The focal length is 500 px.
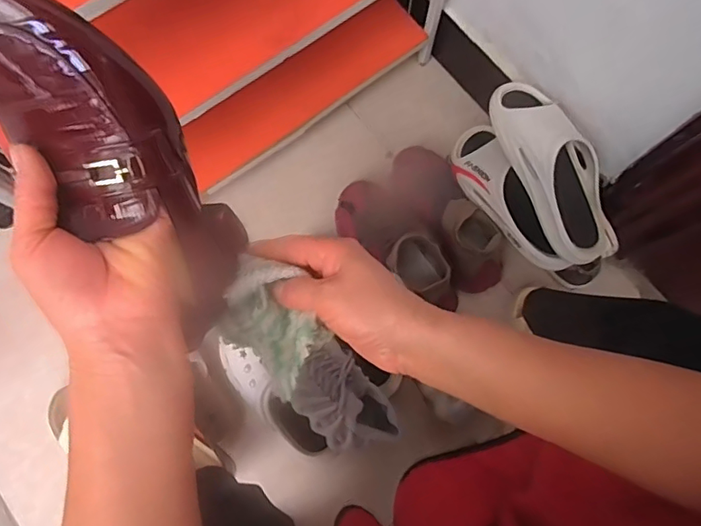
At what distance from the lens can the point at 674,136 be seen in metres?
0.605

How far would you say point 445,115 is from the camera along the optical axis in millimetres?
908

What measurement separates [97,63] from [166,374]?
0.524 feet

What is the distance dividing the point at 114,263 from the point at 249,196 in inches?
23.74

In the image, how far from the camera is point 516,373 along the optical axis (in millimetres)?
288

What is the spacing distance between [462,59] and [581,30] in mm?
236

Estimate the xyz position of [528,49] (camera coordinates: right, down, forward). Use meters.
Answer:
(0.258, -0.310, 0.729)

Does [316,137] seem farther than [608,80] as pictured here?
Yes

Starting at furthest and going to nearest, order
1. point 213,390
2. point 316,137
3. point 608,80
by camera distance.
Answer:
point 316,137
point 213,390
point 608,80

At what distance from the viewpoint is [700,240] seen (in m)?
0.712

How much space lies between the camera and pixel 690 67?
54.8 centimetres

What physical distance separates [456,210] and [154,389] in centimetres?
58.9

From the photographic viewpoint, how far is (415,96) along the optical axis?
2.992ft

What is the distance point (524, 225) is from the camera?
710 mm

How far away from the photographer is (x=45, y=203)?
25.5cm

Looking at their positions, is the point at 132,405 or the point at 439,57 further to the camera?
the point at 439,57

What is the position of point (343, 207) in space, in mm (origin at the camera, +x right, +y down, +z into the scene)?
(-11, -89, 799)

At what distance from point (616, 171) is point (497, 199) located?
182mm

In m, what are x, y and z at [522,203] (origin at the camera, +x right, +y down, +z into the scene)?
(0.240, -0.083, 0.701)

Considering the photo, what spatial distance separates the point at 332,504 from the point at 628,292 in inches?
23.25

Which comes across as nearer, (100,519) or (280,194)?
(100,519)

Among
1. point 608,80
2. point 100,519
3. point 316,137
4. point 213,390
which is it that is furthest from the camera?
point 316,137

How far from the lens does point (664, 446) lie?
0.914 feet
